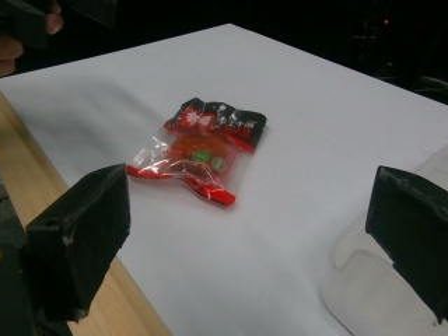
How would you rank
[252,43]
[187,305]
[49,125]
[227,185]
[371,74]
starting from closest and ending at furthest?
[187,305] < [227,185] < [49,125] < [252,43] < [371,74]

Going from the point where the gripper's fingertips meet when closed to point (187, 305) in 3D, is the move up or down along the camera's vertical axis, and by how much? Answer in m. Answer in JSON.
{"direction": "down", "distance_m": 0.094}

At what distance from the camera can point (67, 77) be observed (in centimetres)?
48.2

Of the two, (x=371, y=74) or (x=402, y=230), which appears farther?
(x=371, y=74)

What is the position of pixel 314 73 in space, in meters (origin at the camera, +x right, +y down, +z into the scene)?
(0.156, -0.164, 0.529)

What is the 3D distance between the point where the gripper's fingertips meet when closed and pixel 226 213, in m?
0.179

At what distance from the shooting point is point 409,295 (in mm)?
146

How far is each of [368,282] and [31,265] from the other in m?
0.163

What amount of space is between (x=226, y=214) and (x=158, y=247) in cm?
6.8

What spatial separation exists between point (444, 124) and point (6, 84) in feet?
2.108

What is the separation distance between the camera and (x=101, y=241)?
0.076 m

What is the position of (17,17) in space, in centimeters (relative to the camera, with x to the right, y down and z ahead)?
(-12.9, -9.4, 18.6)

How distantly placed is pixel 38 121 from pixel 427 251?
43.7 centimetres

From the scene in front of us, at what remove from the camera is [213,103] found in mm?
397

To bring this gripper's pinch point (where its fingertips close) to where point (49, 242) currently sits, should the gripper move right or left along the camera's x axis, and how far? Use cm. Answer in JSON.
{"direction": "left", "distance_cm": 4.2}

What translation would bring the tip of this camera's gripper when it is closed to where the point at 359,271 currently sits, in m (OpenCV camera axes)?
(0.068, 0.050, 0.056)

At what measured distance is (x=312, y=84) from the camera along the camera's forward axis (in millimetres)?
498

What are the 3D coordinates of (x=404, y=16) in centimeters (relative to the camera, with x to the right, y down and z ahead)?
(108.4, -91.7, 184.3)

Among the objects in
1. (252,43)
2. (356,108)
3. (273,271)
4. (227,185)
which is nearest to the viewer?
(273,271)

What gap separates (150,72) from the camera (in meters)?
0.509

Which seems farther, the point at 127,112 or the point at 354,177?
the point at 127,112

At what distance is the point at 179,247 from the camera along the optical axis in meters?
0.258

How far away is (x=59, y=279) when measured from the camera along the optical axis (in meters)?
0.063

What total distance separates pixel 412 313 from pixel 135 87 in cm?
43.9

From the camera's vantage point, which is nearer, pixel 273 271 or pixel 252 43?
pixel 273 271

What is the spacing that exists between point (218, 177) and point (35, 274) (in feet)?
0.814

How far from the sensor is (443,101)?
1747 mm
